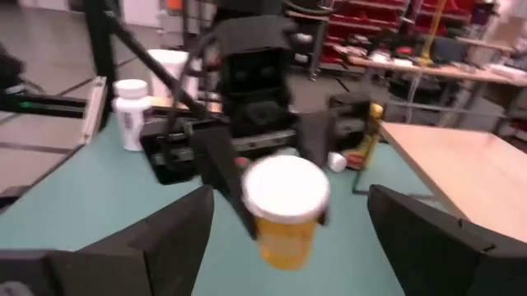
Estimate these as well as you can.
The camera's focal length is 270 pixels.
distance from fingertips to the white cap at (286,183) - 4.3 centimeters
